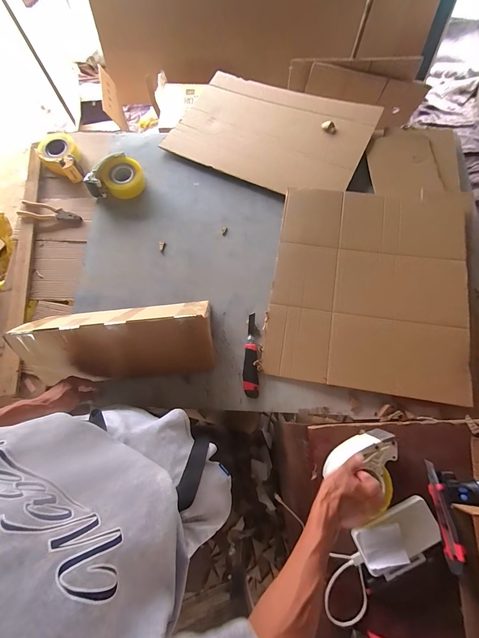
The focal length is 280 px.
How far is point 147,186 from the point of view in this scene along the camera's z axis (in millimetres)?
916

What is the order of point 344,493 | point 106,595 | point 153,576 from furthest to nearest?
1. point 344,493
2. point 153,576
3. point 106,595

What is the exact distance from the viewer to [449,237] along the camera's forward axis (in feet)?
2.717

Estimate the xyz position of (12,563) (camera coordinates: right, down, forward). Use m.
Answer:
(-0.140, 0.150, 0.168)

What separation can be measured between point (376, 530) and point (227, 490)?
0.299 m

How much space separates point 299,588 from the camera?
1.154 feet

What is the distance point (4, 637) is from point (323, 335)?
709 millimetres

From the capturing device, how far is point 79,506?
0.235 m

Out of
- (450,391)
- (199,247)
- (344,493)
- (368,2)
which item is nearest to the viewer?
(344,493)

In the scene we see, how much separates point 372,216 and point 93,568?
959 mm

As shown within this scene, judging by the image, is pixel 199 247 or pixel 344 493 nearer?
pixel 344 493

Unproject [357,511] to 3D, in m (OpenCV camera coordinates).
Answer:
(0.189, 0.311, 0.449)

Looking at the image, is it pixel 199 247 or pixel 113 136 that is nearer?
pixel 199 247

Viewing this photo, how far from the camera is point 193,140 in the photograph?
3.296 feet

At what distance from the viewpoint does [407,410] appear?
0.690 metres

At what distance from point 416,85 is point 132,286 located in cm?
166.9

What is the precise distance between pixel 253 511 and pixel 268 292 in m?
1.042

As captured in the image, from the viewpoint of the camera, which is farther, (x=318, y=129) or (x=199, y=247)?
(x=318, y=129)

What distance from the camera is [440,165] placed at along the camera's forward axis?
0.892m

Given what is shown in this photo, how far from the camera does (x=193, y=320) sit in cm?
61.5

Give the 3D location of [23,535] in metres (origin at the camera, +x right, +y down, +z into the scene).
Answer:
(-0.147, 0.147, 0.185)

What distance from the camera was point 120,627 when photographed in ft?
0.632

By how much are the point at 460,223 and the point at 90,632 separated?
1113 mm
